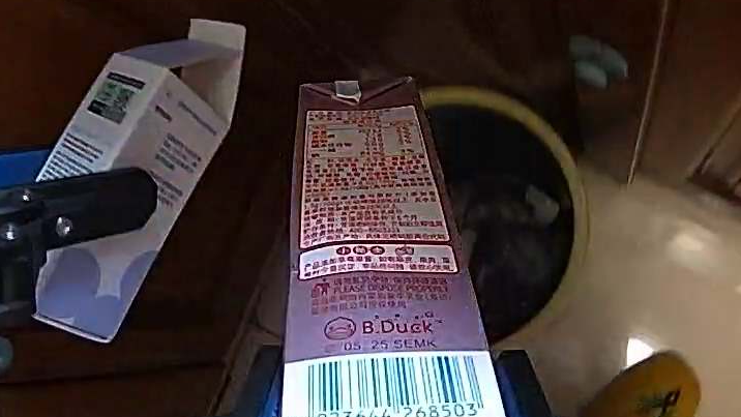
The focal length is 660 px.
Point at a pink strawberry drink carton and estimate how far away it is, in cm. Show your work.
Location: (379, 283)
Edge pixels: (285, 326), (481, 322)
Size in the image = sqrt((481 - 285)^2 + (326 - 322)^2) = 196 px
Physical size ≈ 3.7 cm
Depth = focal length * physical size / size in the image = 660 * 3.7 / 196 = 12.5 cm
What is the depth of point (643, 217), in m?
0.721
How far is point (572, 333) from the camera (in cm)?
74.2
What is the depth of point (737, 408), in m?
0.662
